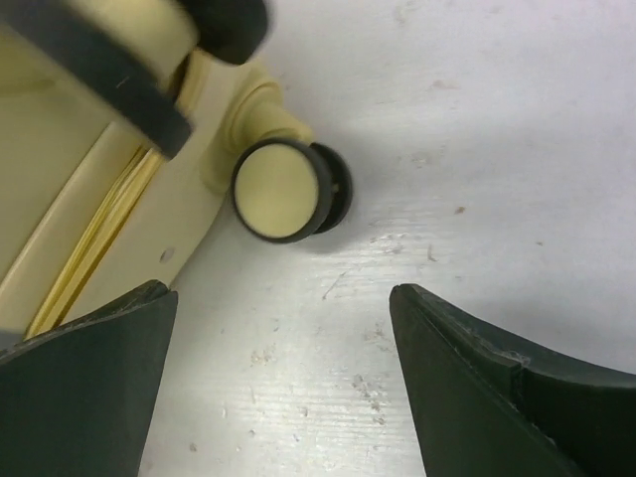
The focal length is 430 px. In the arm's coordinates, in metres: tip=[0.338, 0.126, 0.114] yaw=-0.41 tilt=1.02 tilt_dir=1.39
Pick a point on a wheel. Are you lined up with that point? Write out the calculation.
Wheel: at (290, 184)
Going straight down, the gripper lands at: (348, 287)
Offset right in the picture ≈ -0.017 m
Offset up in the picture ≈ 0.052 m
Picture right, in the arm's axes = (cos(yaw), sin(yaw)) = (cos(-0.41), sin(-0.41)) = (0.917, -0.399)
Picture up, in the arm's axes = (-sin(yaw), cos(yaw)) = (0.399, 0.917)
Move = offset right × picture right + offset up × picture up = -0.017 × (0.917, -0.399) + 0.052 × (0.399, 0.917) = (0.005, 0.054) m
New position = tip + move = (0.338, 0.126) + (0.005, 0.054) = (0.343, 0.180) m
Length of the move = √(0.005² + 0.054²) = 0.054 m
Lined up (within 0.02 m)? 0.054 ≥ 0.02, so no
